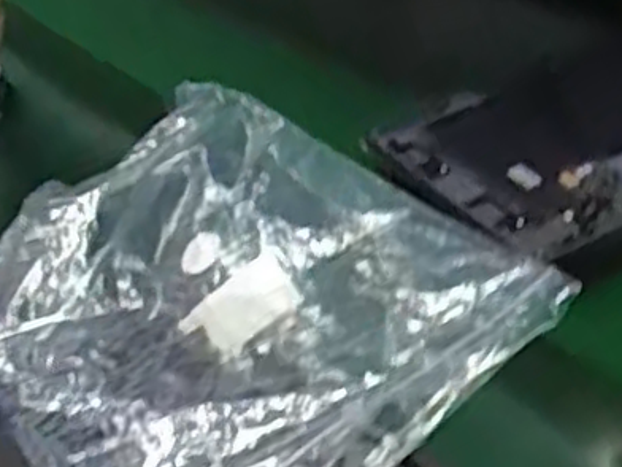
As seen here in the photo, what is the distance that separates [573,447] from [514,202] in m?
0.171

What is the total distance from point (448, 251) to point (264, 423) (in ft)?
0.401

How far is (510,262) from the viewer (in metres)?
0.453

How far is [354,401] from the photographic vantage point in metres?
0.421

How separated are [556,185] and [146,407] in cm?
25.7

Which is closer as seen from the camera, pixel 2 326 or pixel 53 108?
pixel 2 326

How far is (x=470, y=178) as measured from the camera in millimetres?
572

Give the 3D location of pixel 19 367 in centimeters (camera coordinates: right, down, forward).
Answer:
(-13.6, 6.2, 47.4)

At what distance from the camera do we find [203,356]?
47.5 centimetres

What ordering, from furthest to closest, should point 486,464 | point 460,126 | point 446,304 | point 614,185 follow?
point 460,126 > point 614,185 > point 446,304 > point 486,464

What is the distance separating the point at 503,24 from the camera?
1014 millimetres

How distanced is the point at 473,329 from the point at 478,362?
0.015 metres

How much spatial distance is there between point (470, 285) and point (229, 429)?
12.4cm

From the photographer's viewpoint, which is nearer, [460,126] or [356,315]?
[356,315]

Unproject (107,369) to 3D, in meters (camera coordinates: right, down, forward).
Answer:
(-0.093, 0.062, 0.465)

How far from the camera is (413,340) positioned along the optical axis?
0.439 meters

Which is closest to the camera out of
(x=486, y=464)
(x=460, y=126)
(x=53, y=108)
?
(x=486, y=464)

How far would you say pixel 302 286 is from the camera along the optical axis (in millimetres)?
487

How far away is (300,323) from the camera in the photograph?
18.48 inches

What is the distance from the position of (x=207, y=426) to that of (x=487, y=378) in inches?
4.68

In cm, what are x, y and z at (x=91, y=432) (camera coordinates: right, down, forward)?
(-9.4, 8.5, 43.2)

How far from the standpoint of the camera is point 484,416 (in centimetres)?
42.0
